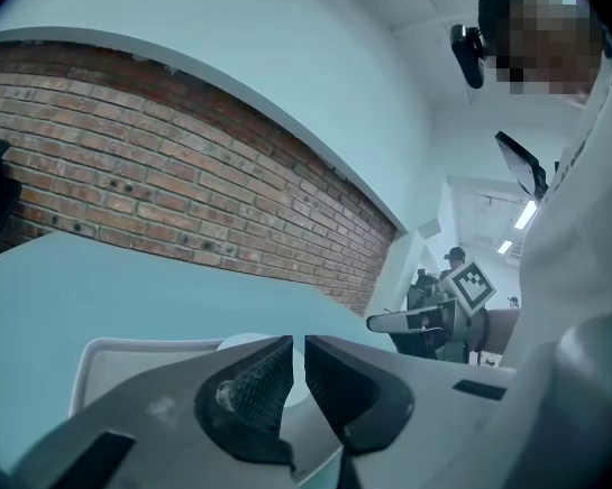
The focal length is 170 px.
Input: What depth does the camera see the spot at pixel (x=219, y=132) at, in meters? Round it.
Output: 0.55 m.
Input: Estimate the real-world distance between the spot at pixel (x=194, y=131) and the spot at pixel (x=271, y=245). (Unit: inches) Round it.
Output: 23 in.
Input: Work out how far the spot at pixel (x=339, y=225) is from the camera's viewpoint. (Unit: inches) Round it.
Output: 43 in.
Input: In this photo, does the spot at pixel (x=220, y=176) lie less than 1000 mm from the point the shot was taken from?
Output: Yes.
